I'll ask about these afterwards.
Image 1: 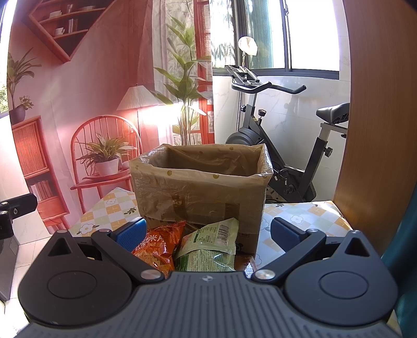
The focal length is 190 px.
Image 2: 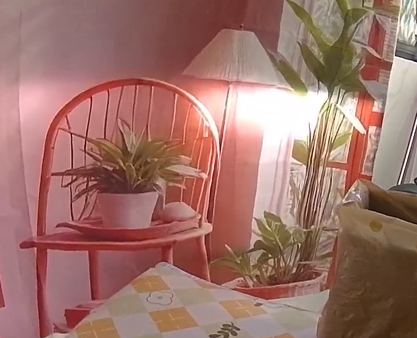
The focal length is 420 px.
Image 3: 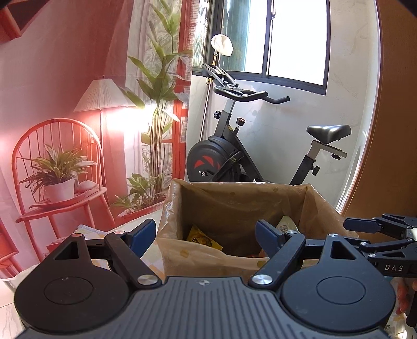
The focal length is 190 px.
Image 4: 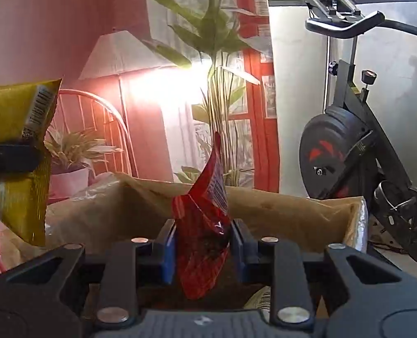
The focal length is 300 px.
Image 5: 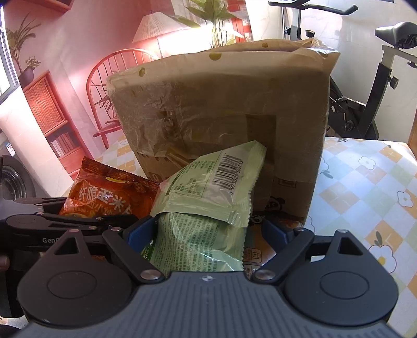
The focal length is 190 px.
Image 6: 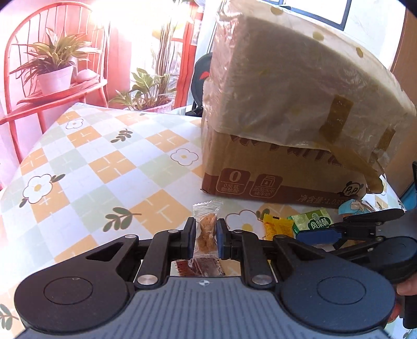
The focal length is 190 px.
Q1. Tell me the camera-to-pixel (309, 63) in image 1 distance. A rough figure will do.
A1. ~117 centimetres.

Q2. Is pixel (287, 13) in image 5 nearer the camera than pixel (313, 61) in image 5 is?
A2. No.

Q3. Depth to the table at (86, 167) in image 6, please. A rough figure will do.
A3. ~25 centimetres.

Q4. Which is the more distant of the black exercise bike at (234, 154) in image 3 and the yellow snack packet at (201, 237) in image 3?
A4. The black exercise bike.

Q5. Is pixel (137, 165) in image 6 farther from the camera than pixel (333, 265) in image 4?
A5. Yes.

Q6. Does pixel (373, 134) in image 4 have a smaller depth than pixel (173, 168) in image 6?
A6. No.

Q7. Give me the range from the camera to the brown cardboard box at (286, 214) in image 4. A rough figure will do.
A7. ~28 centimetres.

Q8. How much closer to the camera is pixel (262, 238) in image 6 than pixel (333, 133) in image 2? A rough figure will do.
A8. 89 centimetres.

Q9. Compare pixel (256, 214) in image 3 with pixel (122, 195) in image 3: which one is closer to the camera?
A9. Pixel (256, 214) in image 3.

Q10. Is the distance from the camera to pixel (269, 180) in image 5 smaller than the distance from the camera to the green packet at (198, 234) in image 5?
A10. No.

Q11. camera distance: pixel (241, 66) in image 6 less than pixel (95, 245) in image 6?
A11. Yes.

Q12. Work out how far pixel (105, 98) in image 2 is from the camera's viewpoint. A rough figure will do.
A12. ~87 centimetres.

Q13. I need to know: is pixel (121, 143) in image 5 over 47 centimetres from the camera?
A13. Yes.

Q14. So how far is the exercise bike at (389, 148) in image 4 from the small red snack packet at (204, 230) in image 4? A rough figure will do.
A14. ~95 centimetres.

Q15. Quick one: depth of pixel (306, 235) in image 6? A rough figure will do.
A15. ~20 centimetres.

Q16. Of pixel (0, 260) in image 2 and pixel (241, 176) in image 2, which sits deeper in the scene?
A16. Pixel (241, 176) in image 2.

